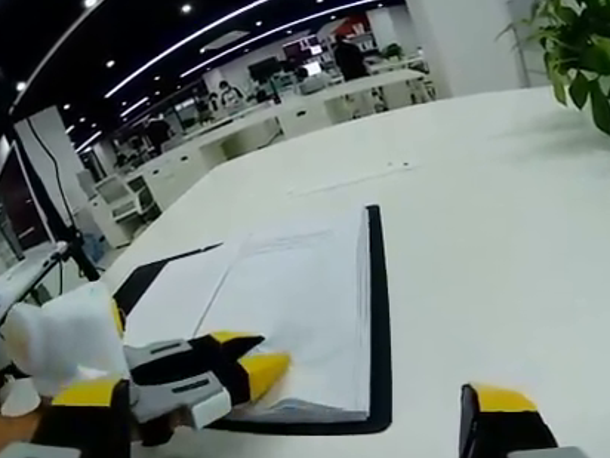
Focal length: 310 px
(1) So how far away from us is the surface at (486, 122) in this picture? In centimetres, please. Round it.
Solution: I'd estimate 62 cm.
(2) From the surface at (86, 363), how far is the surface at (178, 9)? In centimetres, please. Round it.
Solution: That's roughly 514 cm.
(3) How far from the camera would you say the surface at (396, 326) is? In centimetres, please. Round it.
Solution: It's about 24 cm away.
